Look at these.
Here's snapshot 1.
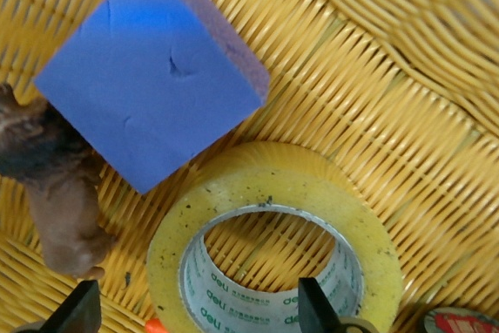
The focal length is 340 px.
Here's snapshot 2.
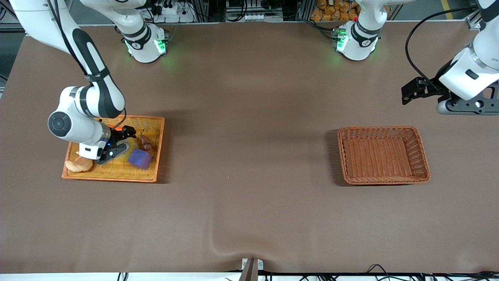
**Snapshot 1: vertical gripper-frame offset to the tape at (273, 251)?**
Up: 0.3 centimeters.

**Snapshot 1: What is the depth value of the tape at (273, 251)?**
Approximately 19.6 centimeters.

